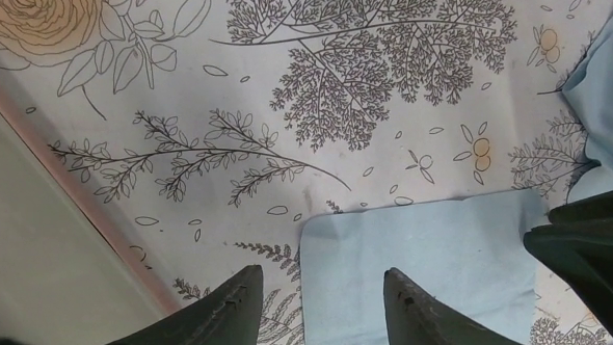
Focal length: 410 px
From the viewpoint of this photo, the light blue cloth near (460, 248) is 20.8 cm away.
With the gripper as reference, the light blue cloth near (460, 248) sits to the right.
